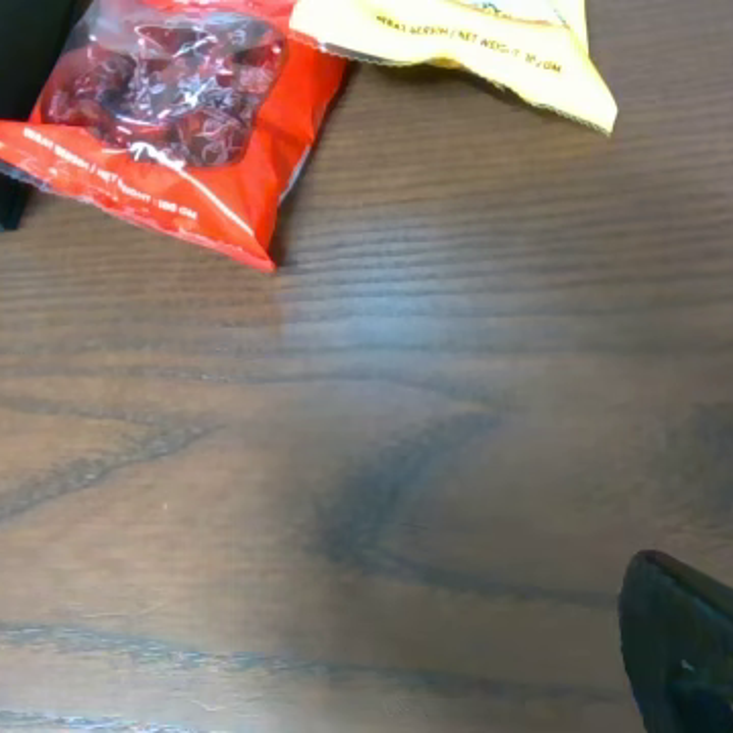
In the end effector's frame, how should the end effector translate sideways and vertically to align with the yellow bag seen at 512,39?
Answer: right: 69 mm, then up: 78 mm
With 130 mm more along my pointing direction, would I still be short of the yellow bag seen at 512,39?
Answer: yes
